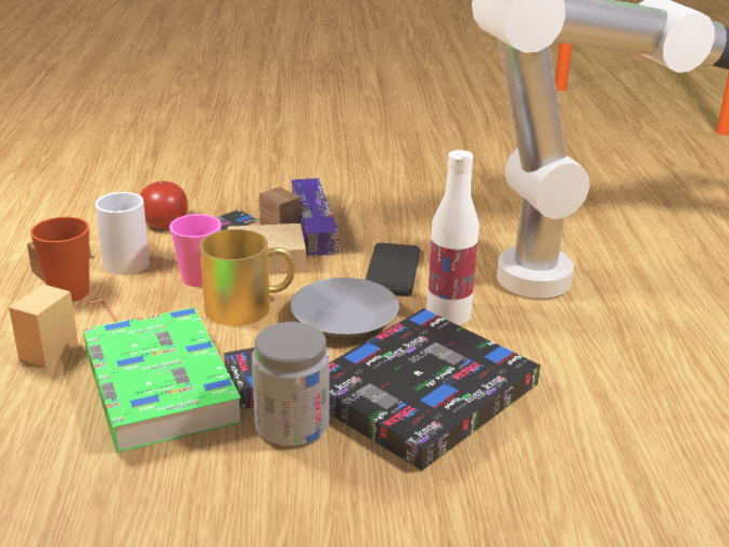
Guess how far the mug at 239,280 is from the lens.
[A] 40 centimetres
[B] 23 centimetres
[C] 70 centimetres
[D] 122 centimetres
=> [D] 122 centimetres
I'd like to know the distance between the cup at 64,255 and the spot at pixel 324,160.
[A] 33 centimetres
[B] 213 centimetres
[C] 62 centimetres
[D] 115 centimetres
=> [C] 62 centimetres
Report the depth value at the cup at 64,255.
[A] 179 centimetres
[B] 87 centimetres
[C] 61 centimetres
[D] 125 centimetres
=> [D] 125 centimetres
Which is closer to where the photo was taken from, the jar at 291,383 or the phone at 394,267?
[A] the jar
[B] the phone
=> [A] the jar
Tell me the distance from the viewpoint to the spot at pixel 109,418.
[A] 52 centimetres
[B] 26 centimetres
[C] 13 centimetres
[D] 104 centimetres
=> [D] 104 centimetres
